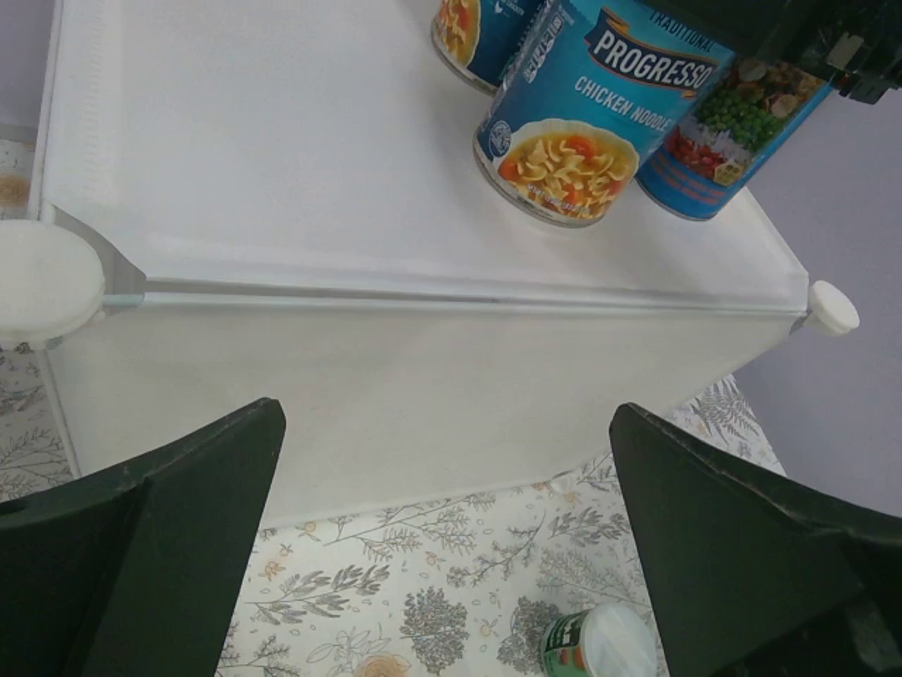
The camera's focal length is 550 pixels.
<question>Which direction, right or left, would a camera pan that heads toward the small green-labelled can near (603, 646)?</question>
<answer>Right.</answer>
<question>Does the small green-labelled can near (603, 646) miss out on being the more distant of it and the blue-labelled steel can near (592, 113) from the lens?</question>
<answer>No.</answer>
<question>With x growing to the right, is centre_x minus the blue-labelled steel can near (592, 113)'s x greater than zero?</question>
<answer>No.</answer>
